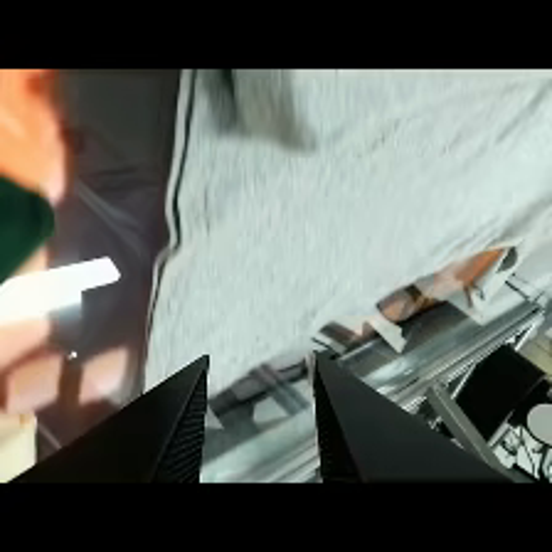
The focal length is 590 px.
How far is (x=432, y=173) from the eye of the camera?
39.5 centimetres

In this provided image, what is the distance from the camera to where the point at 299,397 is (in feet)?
1.690

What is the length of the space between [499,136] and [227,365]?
9.92 inches

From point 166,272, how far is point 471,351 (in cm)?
62.0

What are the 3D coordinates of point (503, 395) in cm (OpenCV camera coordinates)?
(34.1, 15.3, 81.9)

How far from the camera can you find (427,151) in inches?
14.52

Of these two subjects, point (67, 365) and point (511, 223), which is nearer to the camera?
point (67, 365)

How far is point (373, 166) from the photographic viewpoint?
342mm

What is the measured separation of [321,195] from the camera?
33.2 centimetres

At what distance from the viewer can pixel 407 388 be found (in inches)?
28.14

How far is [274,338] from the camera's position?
41.6 centimetres

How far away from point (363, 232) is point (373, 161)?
65 mm

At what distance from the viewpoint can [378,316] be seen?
0.528m

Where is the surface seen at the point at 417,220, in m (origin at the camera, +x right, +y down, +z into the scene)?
(0.117, -0.047, 0.431)

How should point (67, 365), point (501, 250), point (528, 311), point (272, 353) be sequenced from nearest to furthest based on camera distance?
point (67, 365)
point (272, 353)
point (501, 250)
point (528, 311)

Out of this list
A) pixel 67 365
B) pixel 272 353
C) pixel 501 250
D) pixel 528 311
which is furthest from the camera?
pixel 528 311

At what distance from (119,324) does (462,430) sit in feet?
1.678

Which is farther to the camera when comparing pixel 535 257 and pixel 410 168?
pixel 535 257

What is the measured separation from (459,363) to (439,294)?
0.214 metres

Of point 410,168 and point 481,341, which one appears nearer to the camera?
point 410,168

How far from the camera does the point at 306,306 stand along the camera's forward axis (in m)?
0.416

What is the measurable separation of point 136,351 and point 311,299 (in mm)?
137

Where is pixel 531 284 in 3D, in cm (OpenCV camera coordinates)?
(39.0, -0.1, 84.4)
